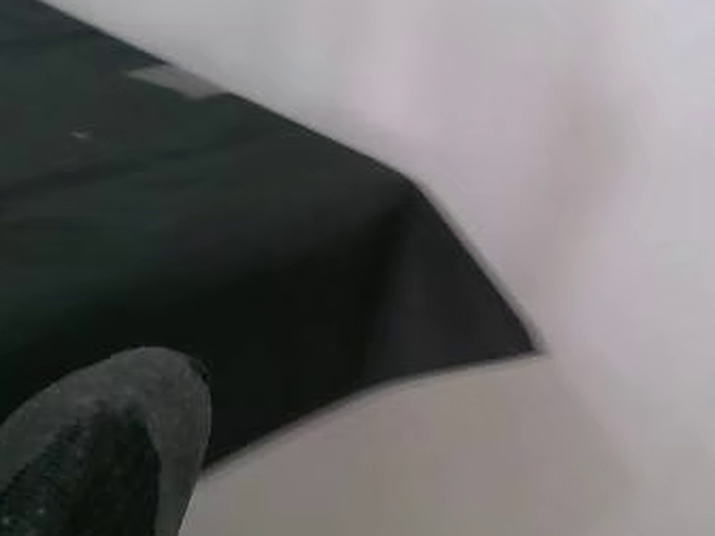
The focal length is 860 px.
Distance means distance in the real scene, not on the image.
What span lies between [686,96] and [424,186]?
16.8 cm

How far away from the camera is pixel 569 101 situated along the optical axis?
441 mm

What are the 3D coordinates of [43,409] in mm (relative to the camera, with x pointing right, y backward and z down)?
(-27, -76, 12)

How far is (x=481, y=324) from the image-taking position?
1.589ft

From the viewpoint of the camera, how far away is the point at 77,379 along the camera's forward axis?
3.26 inches

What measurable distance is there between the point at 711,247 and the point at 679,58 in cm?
9.6

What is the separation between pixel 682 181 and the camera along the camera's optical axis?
0.421m

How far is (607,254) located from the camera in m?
0.457

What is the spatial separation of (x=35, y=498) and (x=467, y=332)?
42.7 cm

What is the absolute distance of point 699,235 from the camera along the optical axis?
16.78 inches

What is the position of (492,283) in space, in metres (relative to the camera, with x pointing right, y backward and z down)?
(0.077, -0.484, 0.009)

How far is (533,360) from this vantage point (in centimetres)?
50.4

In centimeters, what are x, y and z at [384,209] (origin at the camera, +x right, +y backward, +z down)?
(1.4, -44.2, -3.0)

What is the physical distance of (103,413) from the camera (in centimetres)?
7.5

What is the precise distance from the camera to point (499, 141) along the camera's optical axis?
1.558 feet
